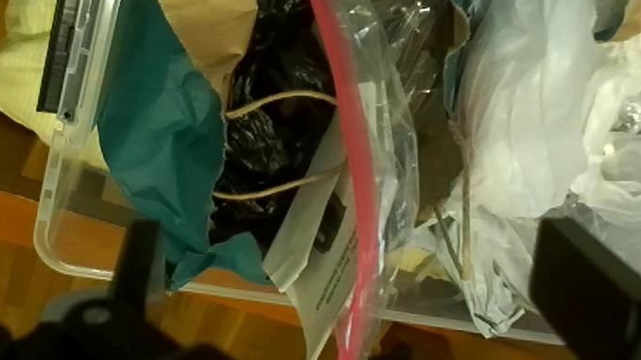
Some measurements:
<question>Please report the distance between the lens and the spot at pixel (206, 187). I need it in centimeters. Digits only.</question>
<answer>53.0</answer>
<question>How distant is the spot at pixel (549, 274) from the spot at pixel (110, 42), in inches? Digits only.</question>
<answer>15.7</answer>
